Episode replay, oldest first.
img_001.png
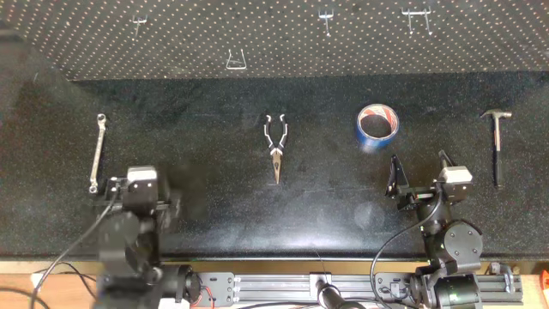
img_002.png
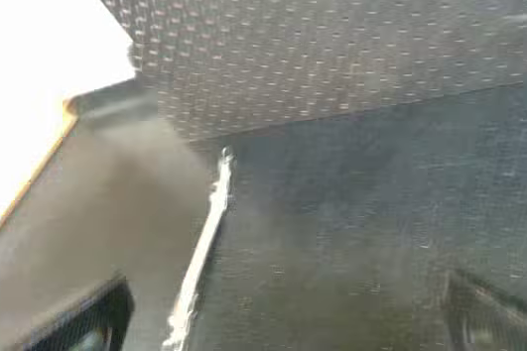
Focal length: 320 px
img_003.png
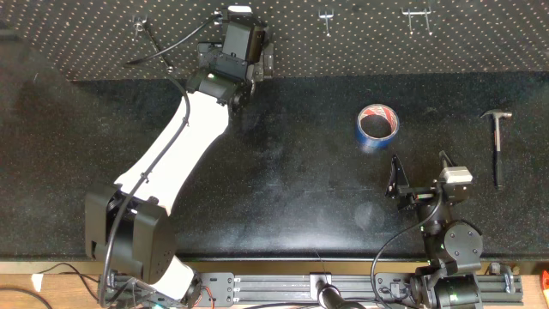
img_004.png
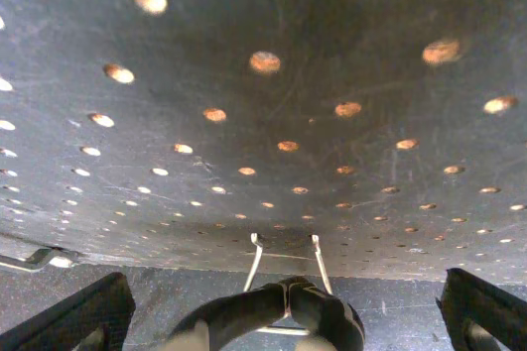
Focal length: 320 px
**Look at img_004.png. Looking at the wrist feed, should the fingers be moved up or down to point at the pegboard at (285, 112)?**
up

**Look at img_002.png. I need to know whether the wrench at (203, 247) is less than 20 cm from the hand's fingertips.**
no

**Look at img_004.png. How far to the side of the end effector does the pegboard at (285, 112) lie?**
0.2 cm to the right

